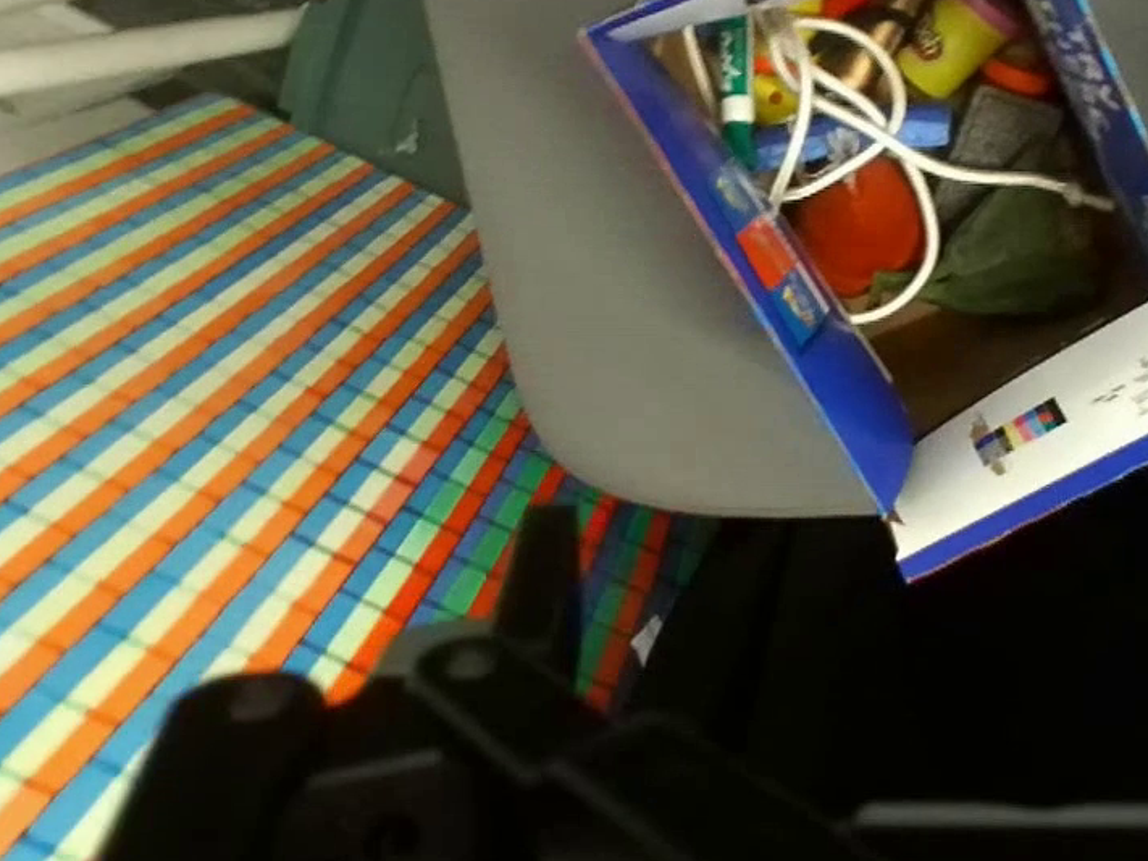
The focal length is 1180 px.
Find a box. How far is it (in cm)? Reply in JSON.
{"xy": [1111, 386], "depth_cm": 51.4}
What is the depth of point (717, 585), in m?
0.727
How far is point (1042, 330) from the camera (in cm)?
60.2
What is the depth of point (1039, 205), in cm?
62.7
